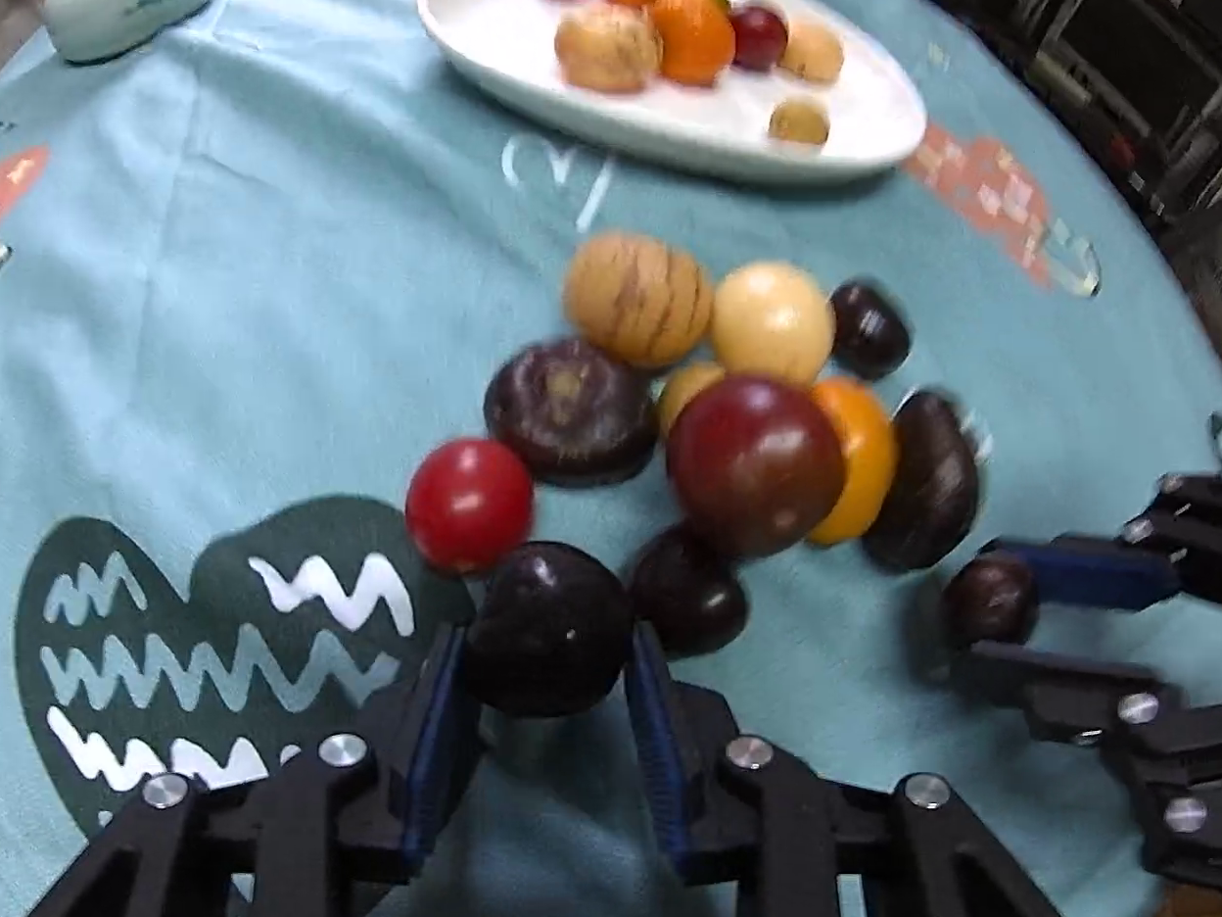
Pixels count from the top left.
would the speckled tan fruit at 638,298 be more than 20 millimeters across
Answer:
Yes
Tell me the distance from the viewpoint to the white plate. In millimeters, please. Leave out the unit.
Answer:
238
